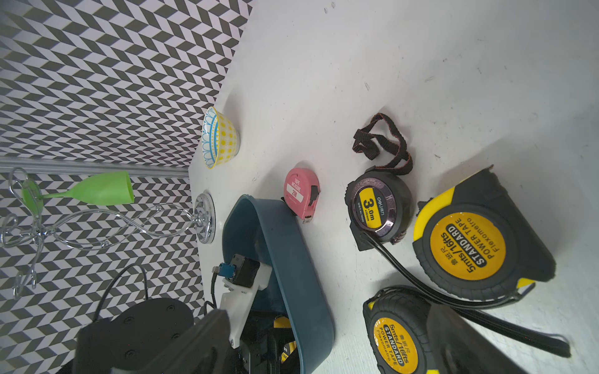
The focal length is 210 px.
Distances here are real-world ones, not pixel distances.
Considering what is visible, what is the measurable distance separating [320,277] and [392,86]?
0.733 feet

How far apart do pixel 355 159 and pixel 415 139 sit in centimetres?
6.4

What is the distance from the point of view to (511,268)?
0.389 ft

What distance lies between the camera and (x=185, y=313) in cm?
18.3

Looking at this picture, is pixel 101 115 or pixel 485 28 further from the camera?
pixel 101 115

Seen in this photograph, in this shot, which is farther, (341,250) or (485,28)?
(341,250)

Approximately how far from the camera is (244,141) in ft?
1.405

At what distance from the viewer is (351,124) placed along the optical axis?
23.4 cm

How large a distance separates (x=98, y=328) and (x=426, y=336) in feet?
0.783

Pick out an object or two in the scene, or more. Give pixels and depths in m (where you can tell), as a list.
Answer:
- small pink tape measure (301, 194): 0.270 m
- bright green plastic goblet (100, 192): 0.489 m
- yellow label (378, 208): 0.174 m
- shiny chrome wire stand (205, 220)

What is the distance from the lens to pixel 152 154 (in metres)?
0.691

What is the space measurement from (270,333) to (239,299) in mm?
56

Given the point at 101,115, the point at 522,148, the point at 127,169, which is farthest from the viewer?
the point at 127,169

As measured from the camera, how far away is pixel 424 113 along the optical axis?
0.179 metres

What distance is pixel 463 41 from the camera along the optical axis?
6.26 inches

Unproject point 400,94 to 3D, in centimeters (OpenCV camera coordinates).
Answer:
(8.3, -8.5, 19.4)

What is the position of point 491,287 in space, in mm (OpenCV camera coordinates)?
(107, 52, 124)

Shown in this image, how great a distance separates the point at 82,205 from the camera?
0.590 meters
